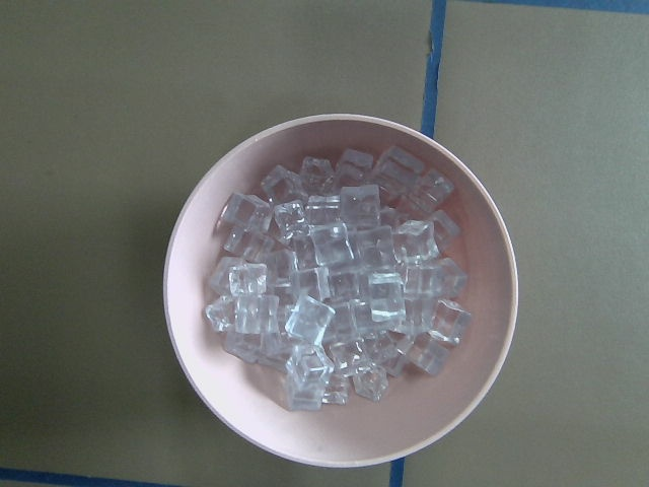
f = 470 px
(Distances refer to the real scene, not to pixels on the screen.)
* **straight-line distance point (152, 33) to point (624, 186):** 0.376 m
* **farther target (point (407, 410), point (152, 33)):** Point (152, 33)
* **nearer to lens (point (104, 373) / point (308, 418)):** Point (308, 418)
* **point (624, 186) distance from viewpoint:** 0.351 m
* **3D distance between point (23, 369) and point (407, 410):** 0.307 m
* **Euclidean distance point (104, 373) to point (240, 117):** 0.231 m
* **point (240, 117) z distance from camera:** 0.361 m
